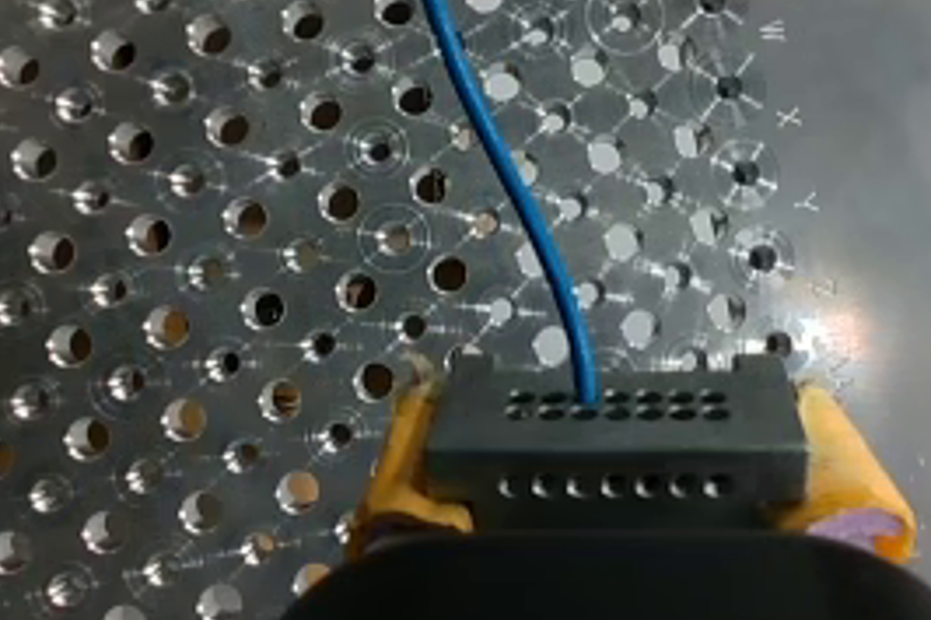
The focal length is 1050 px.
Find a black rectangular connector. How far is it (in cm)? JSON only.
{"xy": [680, 457], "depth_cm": 11.0}
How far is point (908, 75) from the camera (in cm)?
24.4
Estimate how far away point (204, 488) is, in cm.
22.5
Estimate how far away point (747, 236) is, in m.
0.239
